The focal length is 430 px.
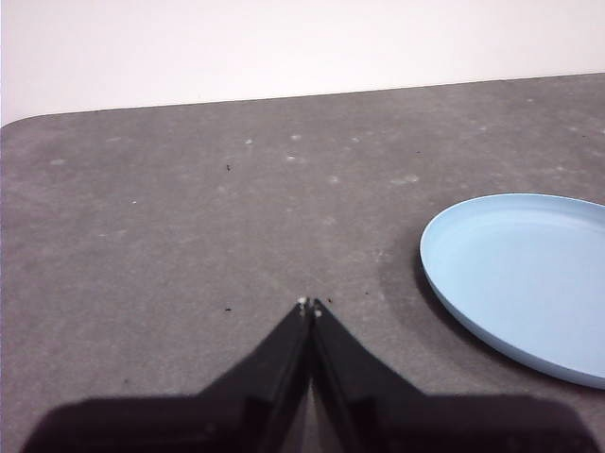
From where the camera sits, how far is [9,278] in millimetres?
341

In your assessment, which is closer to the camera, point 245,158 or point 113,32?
point 245,158

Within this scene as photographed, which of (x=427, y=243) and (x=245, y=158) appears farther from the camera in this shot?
(x=245, y=158)

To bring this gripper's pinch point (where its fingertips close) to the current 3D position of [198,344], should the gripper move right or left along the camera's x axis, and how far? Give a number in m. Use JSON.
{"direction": "left", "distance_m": 0.073}

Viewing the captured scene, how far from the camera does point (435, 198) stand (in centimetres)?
43.9

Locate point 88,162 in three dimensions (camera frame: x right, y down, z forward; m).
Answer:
(-0.273, -0.080, 0.532)

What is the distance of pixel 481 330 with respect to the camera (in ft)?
0.849

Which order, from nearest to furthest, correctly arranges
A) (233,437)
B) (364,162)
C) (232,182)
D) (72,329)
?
1. (233,437)
2. (72,329)
3. (232,182)
4. (364,162)

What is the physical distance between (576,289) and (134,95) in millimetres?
680

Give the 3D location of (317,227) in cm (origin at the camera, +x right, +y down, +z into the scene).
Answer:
(0.7, 0.0, 39.7)

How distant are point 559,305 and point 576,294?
0.062ft

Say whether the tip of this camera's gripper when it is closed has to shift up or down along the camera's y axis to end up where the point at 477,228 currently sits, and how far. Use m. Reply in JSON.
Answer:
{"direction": "up", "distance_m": 0.026}

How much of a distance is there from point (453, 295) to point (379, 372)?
0.240 m

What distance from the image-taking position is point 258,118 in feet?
2.184

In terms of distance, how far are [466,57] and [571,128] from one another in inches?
10.33

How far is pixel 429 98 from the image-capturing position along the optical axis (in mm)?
723

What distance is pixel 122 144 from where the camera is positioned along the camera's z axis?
58.0cm

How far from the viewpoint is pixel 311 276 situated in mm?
337

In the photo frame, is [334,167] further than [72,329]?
Yes

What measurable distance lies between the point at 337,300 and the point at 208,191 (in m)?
0.219

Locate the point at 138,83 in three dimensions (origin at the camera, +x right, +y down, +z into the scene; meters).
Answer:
(-0.280, -0.236, 0.704)

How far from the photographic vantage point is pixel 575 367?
22.9cm

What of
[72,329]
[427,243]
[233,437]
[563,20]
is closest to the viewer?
[233,437]

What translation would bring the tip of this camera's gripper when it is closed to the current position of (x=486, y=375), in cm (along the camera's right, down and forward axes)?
(10.5, 6.1, 12.3)

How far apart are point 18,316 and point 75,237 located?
0.100 m

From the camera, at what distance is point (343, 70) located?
0.750 m

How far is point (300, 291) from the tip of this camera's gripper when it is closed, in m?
0.191
